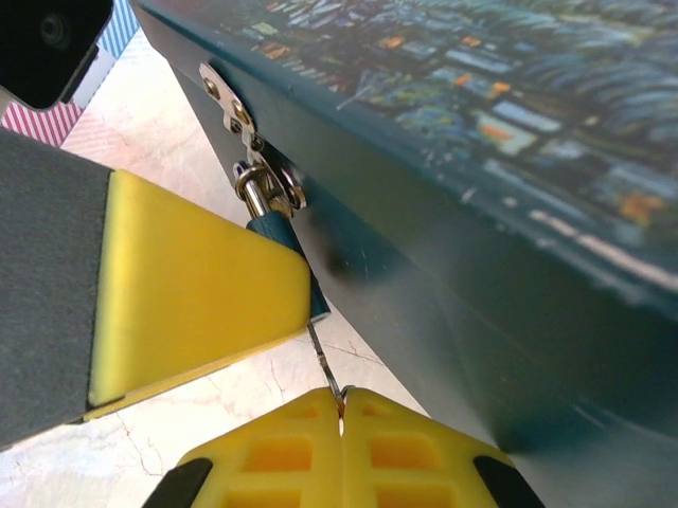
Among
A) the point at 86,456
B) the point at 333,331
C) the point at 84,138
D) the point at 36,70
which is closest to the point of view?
the point at 36,70

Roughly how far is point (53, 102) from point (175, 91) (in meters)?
0.299

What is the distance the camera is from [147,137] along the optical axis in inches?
15.00

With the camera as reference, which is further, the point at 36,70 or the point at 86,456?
the point at 86,456

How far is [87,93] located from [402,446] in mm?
678

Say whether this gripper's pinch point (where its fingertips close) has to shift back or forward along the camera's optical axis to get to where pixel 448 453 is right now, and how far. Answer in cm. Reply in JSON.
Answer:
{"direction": "back", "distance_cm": 2.8}

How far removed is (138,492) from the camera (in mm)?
207

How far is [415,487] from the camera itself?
0.058 metres

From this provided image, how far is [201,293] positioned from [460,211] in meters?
0.044

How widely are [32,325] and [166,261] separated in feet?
0.064

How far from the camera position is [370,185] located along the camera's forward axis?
0.056 metres

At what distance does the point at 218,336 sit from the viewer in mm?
69

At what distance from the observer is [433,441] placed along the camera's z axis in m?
0.069

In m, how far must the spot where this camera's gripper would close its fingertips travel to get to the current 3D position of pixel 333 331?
0.088

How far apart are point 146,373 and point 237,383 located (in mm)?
147

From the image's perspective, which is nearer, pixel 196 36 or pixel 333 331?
pixel 196 36

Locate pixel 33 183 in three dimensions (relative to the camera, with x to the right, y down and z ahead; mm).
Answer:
(-44, -11, 61)

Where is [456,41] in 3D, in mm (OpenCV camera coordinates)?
(16, -28, 54)

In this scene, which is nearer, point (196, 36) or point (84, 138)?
point (196, 36)

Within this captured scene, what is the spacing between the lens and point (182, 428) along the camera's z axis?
0.681ft

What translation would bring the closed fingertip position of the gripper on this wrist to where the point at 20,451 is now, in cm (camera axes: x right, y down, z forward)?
(-21.7, 10.0, 19.1)

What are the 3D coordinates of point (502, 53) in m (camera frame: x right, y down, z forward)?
(0.020, -0.024, 0.049)

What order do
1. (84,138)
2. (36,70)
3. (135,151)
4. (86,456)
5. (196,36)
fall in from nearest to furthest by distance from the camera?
(196,36), (36,70), (86,456), (135,151), (84,138)

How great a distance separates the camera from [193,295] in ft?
0.219

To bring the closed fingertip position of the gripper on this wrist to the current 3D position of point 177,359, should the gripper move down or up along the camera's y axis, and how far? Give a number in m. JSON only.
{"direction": "up", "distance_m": 0.019}

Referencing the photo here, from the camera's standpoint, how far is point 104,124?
0.466 m
